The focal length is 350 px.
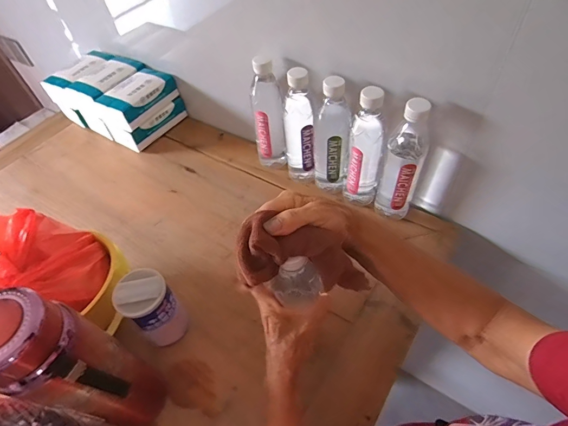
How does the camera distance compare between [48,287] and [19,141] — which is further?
[19,141]

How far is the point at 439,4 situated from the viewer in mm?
429

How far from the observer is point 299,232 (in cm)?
34.0

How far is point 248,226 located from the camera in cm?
33.8

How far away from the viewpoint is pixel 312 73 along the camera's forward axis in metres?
0.58

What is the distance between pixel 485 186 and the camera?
557 millimetres

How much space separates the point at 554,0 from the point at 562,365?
34.1 cm

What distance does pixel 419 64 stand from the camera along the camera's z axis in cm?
47.9

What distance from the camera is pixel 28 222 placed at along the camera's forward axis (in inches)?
17.75

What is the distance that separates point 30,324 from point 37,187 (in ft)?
1.96

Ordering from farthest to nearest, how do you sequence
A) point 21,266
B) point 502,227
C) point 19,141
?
point 19,141 > point 502,227 > point 21,266

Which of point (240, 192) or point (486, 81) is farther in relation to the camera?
point (240, 192)

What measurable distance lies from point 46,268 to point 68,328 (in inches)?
6.85

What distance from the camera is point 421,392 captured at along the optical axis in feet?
4.01

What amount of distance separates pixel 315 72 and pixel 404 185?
0.754 ft

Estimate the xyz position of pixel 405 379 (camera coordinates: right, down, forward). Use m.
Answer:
(0.424, 0.578, 1.233)

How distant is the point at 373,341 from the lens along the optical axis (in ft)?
1.69

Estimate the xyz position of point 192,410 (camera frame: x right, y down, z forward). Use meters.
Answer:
(-0.123, 0.264, 0.474)

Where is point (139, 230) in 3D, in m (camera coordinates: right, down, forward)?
(-0.269, 0.033, 0.661)

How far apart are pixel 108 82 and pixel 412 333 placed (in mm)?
774

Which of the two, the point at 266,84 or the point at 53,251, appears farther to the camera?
the point at 266,84

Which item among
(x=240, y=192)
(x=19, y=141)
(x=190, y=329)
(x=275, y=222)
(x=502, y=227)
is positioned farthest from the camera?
(x=19, y=141)

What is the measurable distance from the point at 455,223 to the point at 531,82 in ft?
0.88
